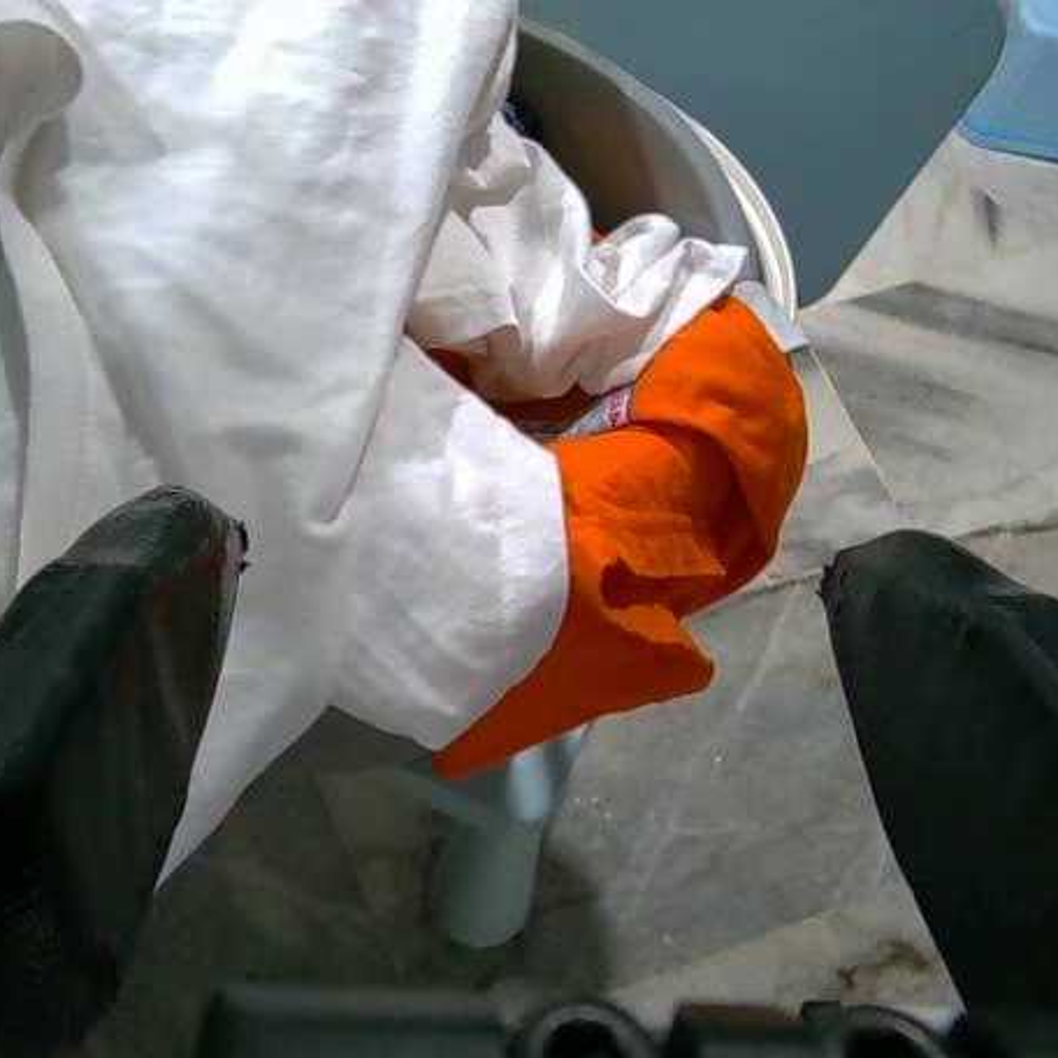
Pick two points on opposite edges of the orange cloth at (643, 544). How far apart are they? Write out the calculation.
True size ≈ 15.4 cm
Edges: (579, 724), (731, 298)
Size in the image = √((731 - 579)² + (724 - 298)²) = 452 px
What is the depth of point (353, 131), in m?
0.283
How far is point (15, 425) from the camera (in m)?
0.253
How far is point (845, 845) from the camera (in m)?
0.835
